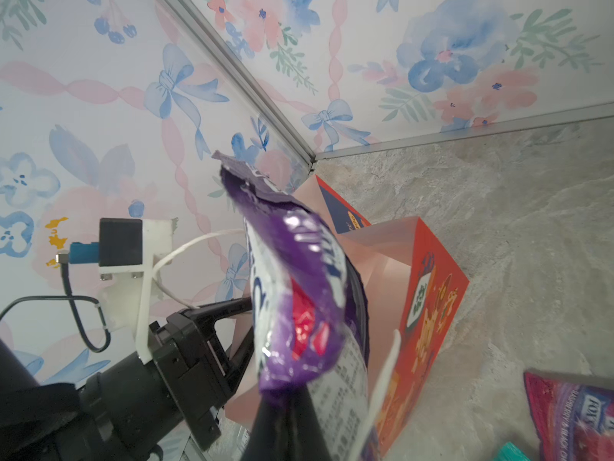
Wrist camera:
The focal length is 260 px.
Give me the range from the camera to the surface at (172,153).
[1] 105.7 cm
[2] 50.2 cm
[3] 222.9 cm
[2] 50.2 cm
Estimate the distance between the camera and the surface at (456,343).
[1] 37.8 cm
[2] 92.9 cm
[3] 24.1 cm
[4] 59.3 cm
[1] 37.8 cm
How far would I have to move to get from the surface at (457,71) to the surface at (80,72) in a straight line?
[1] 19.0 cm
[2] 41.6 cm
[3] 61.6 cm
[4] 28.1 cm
[3] 61.6 cm
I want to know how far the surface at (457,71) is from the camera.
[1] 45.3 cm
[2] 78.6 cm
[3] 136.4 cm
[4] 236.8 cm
[1] 45.3 cm
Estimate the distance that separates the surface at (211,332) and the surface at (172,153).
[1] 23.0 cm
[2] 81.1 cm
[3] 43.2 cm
[3] 43.2 cm
